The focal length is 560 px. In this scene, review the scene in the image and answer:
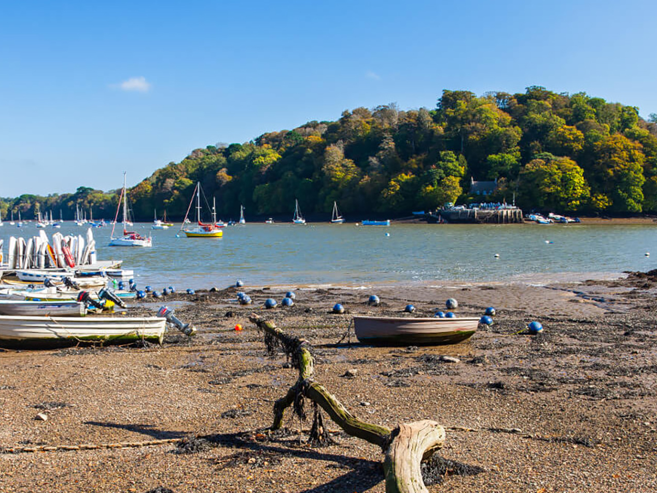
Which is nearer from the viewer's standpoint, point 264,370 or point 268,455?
point 268,455

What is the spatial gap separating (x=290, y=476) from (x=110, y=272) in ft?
95.4

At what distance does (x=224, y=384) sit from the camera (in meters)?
11.7

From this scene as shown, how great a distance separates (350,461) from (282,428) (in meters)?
1.59

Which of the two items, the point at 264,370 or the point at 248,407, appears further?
the point at 264,370

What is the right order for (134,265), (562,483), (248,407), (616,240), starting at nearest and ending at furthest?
(562,483)
(248,407)
(134,265)
(616,240)

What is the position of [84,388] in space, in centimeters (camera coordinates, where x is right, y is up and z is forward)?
(-492, -286, 1132)

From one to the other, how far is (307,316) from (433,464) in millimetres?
13098

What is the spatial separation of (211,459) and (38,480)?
217 cm

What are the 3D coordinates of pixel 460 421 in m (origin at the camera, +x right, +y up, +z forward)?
(2.18, -2.89, 9.36)

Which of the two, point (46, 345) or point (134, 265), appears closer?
point (46, 345)

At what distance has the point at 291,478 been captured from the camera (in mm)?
7192

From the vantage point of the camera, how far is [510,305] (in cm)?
2272

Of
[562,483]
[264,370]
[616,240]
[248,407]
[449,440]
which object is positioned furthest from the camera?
[616,240]

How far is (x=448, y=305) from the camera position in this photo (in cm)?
2212

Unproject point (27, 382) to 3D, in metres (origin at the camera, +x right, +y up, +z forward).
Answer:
(-6.27, -2.84, 11.68)

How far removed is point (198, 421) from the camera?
31.0ft

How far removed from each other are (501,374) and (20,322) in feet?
39.2

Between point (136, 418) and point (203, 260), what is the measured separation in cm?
3863

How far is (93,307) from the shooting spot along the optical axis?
19.8m

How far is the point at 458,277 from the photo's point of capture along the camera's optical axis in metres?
33.3

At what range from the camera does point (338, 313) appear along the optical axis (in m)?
20.7

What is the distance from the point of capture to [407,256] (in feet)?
160
